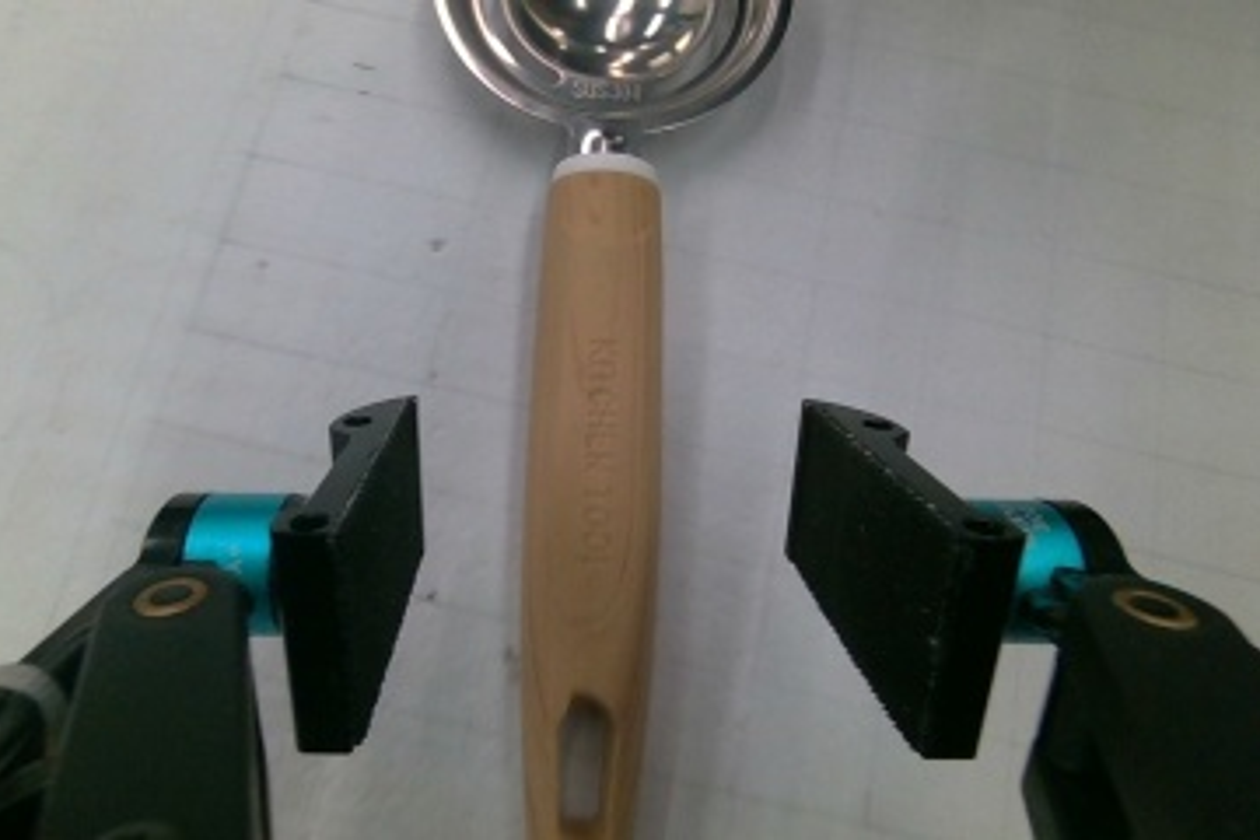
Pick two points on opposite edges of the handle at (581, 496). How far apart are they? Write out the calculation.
Real span ≈ 2.3 cm
Endpoints: (526, 494), (659, 500)
Span in pixels = √((659 - 526)² + (500 - 494)²) = 133 px
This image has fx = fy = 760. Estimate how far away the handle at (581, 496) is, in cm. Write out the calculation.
Distance = focal length × real span / span in pixels = 760 × 2.3 / 133 = 13.1 cm
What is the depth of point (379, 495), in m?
0.085
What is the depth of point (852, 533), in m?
0.088
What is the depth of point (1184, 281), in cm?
16.0
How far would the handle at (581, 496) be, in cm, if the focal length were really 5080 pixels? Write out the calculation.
Distance = focal length × real span / span in pixels = 5080 × 2.3 / 133 = 87.8 cm
